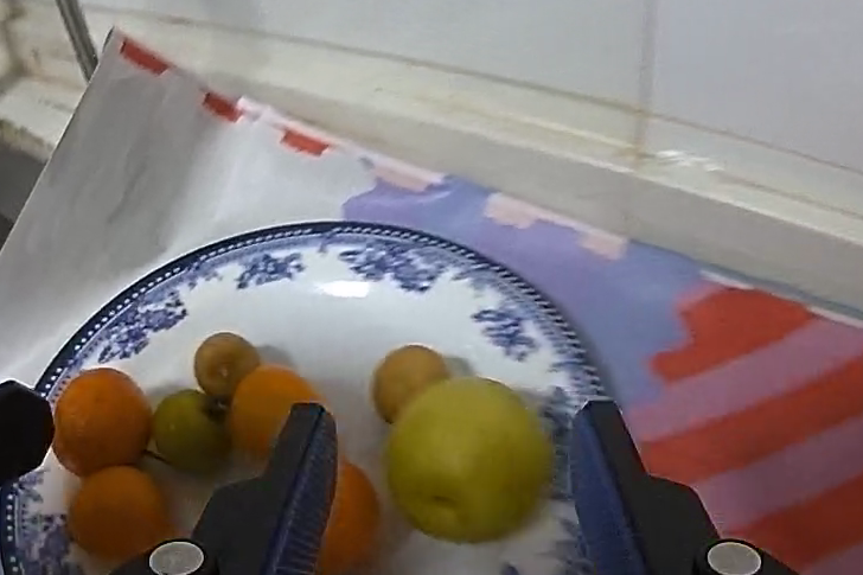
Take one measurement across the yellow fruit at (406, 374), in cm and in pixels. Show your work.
Actual size ≈ 2.7 cm
Edge pixels: (372, 402), (434, 352)
Size in the image = √((434 - 372)² + (402 - 352)²) = 80 px
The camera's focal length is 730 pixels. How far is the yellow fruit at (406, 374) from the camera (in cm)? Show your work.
Distance = focal length · actual size / size in the image = 730 · 2.7 / 80 = 24.6 cm
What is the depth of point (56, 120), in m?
0.454
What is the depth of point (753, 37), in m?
0.233
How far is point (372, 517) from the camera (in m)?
0.198
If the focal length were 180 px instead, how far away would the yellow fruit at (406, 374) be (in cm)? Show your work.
Distance = focal length · actual size / size in the image = 180 · 2.7 / 80 = 6.1 cm
